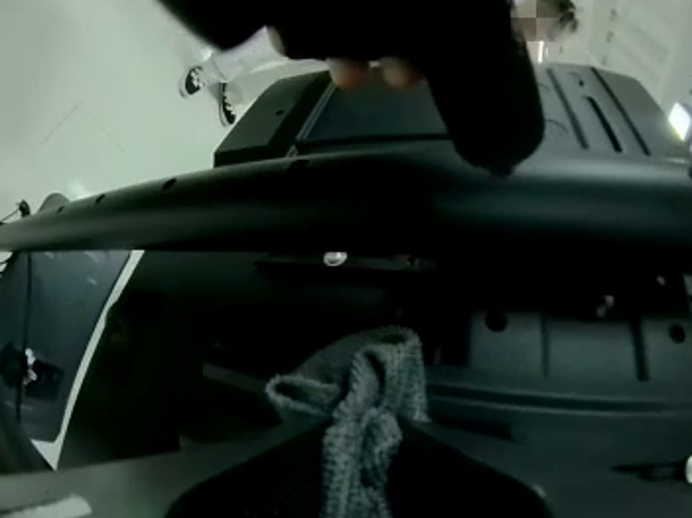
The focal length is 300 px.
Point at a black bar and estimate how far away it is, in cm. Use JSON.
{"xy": [415, 197], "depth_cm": 11.1}
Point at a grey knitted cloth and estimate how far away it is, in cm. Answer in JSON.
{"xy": [365, 381], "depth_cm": 10.2}
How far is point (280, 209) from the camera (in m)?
0.128
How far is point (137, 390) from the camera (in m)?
0.189
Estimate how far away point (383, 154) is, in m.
0.120
